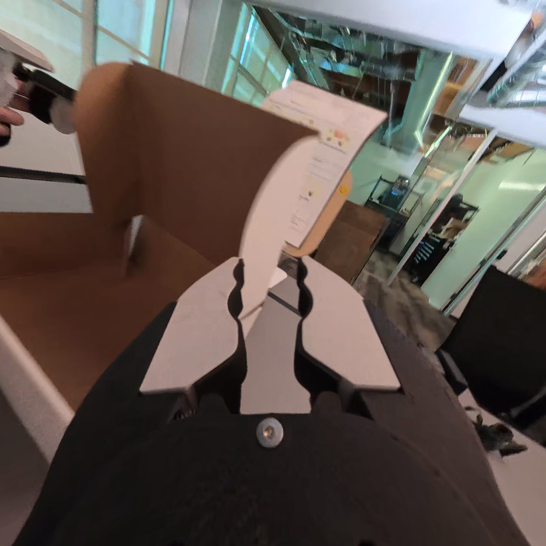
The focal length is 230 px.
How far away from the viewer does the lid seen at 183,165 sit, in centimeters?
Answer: I'd say 32.3 centimeters.
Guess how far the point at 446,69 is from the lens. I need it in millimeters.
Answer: Approximately 3004 millimeters.
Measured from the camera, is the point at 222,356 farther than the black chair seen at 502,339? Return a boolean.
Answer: false
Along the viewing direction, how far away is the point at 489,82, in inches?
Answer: Its depth is about 98.0 inches.
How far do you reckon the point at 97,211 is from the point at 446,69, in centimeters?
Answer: About 448.2 centimeters apart.
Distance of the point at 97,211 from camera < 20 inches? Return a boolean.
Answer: true
